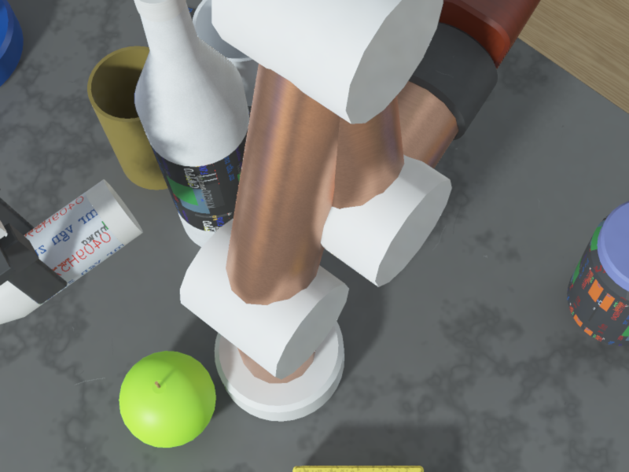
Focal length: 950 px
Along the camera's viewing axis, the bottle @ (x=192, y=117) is 629 mm out.
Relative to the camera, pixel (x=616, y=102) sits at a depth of 1801 mm.
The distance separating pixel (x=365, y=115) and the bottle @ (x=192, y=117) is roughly 197 mm.
